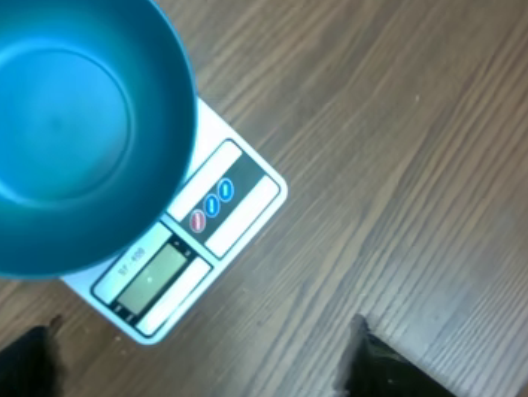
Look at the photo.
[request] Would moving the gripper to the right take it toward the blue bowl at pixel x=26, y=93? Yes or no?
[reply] no
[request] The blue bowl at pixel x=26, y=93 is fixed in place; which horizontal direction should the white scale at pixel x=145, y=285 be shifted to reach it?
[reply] left
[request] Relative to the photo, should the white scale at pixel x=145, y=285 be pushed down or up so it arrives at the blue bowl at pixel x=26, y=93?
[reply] up
